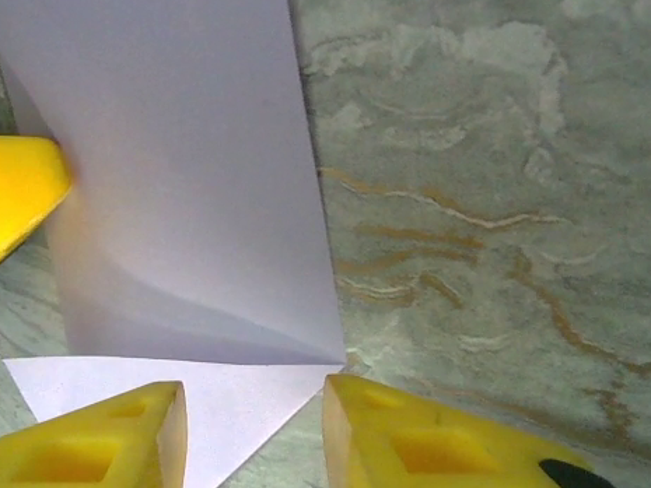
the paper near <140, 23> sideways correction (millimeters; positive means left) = 25
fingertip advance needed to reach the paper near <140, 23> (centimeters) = 5.6
